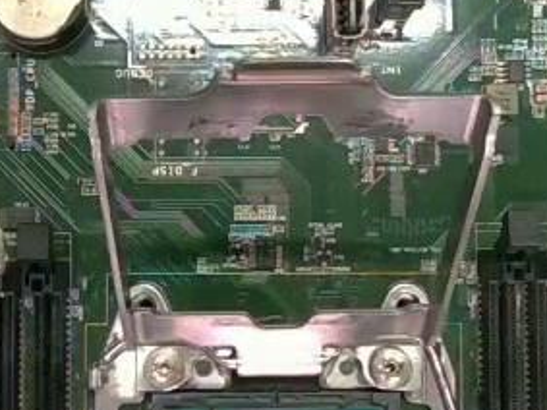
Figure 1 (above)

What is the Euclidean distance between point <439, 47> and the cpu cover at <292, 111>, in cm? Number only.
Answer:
3.5
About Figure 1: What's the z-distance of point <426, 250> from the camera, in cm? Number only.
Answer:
16.7
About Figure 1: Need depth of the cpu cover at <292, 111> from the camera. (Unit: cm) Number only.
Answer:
16.7
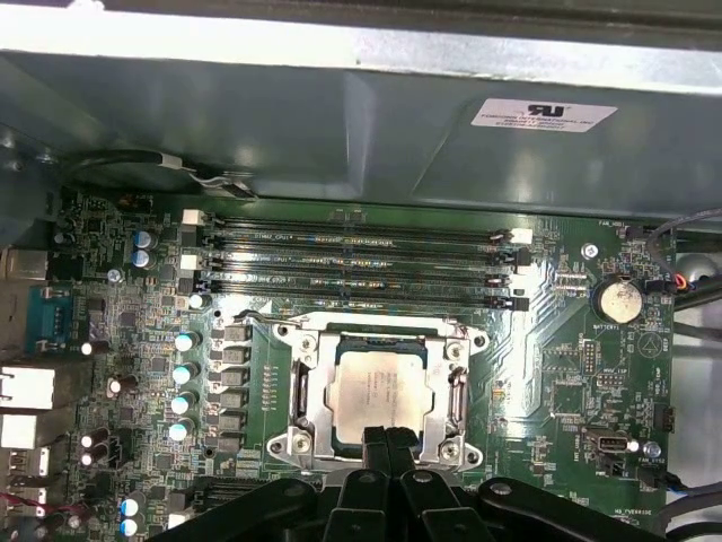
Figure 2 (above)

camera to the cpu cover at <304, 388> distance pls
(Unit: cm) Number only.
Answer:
20.9
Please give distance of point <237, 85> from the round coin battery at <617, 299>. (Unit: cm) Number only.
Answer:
19.4
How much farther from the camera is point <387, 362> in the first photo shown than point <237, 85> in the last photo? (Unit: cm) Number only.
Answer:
5.4
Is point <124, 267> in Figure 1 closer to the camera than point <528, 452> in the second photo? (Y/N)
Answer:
Y
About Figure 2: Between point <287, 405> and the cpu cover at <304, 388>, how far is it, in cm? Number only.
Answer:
1.3
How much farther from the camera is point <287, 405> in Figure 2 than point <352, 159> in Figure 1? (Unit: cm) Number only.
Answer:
4.6
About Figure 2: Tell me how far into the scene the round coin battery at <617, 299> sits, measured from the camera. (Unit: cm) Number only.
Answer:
21.1
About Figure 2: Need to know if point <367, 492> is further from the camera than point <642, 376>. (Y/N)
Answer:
N
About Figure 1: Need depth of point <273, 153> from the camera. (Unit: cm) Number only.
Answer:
16.6
